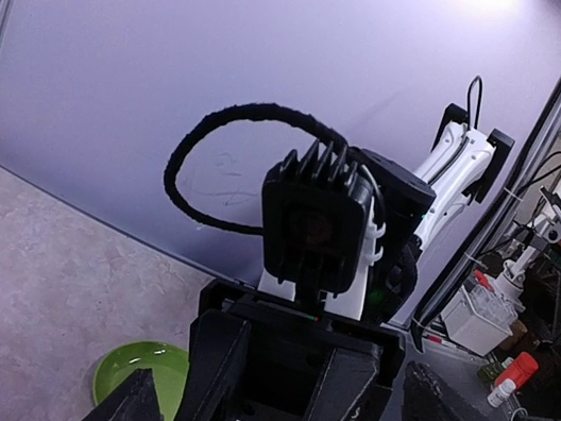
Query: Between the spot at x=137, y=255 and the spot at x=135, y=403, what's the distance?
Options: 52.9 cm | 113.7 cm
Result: 52.9 cm
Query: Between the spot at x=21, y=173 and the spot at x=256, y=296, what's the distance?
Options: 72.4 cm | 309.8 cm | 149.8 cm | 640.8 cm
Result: 72.4 cm
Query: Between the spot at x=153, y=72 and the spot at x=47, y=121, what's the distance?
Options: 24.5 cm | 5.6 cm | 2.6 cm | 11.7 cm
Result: 24.5 cm
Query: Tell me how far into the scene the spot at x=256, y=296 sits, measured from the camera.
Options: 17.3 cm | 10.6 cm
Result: 17.3 cm
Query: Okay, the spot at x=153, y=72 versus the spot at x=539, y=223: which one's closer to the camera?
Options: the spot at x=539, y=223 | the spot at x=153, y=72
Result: the spot at x=153, y=72
